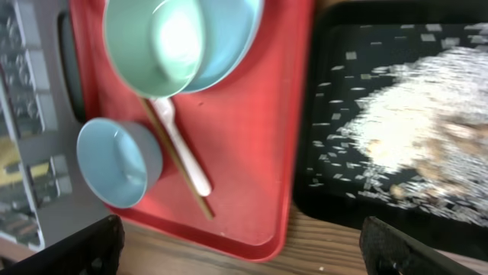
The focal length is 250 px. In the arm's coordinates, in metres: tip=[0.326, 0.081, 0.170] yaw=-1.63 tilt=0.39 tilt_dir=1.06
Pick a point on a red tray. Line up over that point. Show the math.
Red tray: pixel (238, 118)
Going straight down, the gripper lands at: (299, 132)
Error right in the image ≈ -0.070 m
Error up in the image ≈ 0.007 m
Image right, in the arm's axes = (cos(yaw), sin(yaw)) = (cos(-1.63), sin(-1.63)) = (-0.059, -0.998)
Image up, in the arm's axes = (-sin(yaw), cos(yaw)) = (0.998, -0.059)
Move = error right × image right + error up × image up = -0.070 × (-0.059, -0.998) + 0.007 × (0.998, -0.059) = (0.011, 0.069) m
Target = tip + move = (0.326, 0.081) + (0.011, 0.069) = (0.337, 0.150) m
Distance to move = √(0.011² + 0.069²) = 0.070 m
Lined up to begin with (within 0.02 m)? 0.070 ≥ 0.02, so no
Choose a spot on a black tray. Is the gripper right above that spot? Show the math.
Black tray: pixel (456, 237)
Going straight down, the gripper lands at: (299, 132)
Error right in the image ≈ 0.141 m
Error up in the image ≈ -0.080 m
Image right, in the arm's axes = (cos(yaw), sin(yaw)) = (cos(-1.63), sin(-1.63)) = (-0.059, -0.998)
Image up, in the arm's axes = (-sin(yaw), cos(yaw)) = (0.998, -0.059)
Move = error right × image right + error up × image up = 0.141 × (-0.059, -0.998) + (-0.080) × (0.998, -0.059) = (-0.088, -0.136) m
Target = tip + move = (0.326, 0.081) + (-0.088, -0.136) = (0.238, -0.055) m
Distance to move = √((-0.088)² + (-0.136)²) = 0.162 m
Lined up (within 0.02 m)? 0.162 ≥ 0.02, so no
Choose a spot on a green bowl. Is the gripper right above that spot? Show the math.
Green bowl: pixel (153, 27)
Going straight down, the gripper lands at: (299, 132)
Error right in the image ≈ -0.173 m
Error up in the image ≈ 0.105 m
Image right, in the arm's axes = (cos(yaw), sin(yaw)) = (cos(-1.63), sin(-1.63)) = (-0.059, -0.998)
Image up, in the arm's axes = (-sin(yaw), cos(yaw)) = (0.998, -0.059)
Move = error right × image right + error up × image up = -0.173 × (-0.059, -0.998) + 0.105 × (0.998, -0.059) = (0.115, 0.166) m
Target = tip + move = (0.326, 0.081) + (0.115, 0.166) = (0.441, 0.247) m
Distance to move = √(0.115² + 0.166²) = 0.202 m
Lined up (within 0.02 m)? 0.202 ≥ 0.02, so no
